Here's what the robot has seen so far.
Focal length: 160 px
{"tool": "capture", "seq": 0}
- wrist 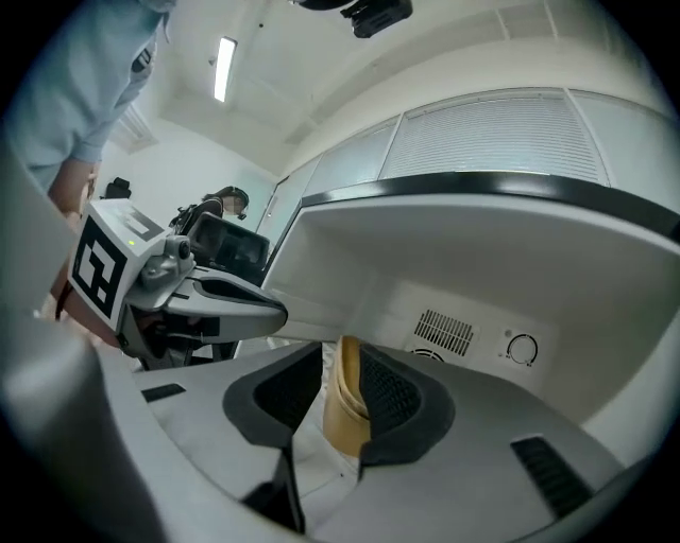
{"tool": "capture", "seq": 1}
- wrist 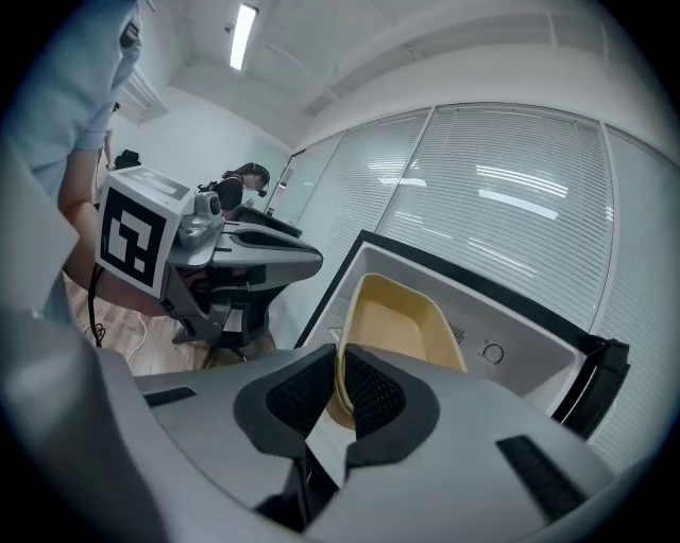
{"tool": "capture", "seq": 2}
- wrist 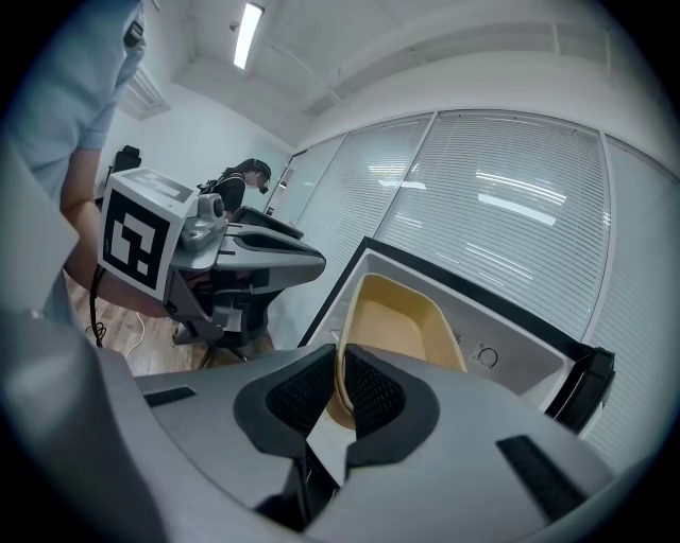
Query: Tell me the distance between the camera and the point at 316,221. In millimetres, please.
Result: 1548 millimeters
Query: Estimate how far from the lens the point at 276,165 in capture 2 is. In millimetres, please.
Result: 3013 millimeters
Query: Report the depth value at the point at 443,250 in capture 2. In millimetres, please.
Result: 669 millimeters
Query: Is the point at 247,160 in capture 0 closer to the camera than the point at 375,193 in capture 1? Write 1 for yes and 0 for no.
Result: 0
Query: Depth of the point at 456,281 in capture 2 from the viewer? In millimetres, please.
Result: 197 millimeters
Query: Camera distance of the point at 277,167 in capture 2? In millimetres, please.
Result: 3057 millimeters
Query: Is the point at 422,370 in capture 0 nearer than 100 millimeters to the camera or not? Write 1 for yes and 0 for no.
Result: 1
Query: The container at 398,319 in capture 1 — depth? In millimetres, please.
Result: 184 millimeters
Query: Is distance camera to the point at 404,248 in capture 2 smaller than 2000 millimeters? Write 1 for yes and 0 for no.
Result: 1
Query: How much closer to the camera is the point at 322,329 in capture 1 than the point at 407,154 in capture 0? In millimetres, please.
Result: 431 millimeters
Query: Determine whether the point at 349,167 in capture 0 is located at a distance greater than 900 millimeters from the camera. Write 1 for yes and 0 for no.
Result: 1
